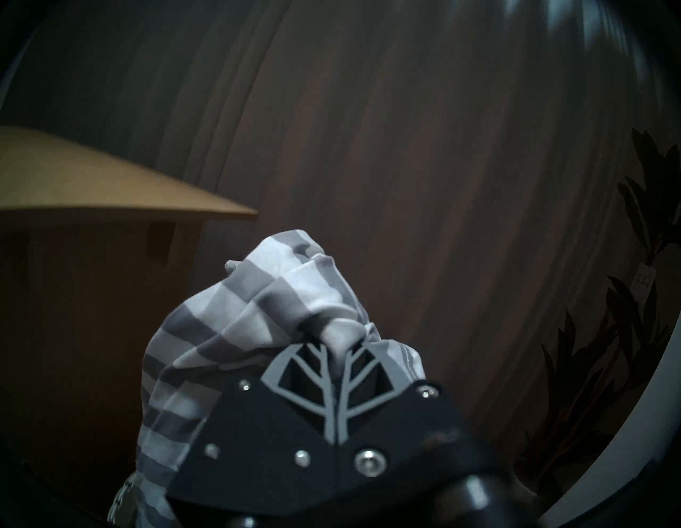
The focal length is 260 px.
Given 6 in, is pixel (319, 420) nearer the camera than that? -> yes
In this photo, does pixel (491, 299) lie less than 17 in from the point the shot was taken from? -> no
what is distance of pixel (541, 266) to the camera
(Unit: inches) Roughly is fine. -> 36
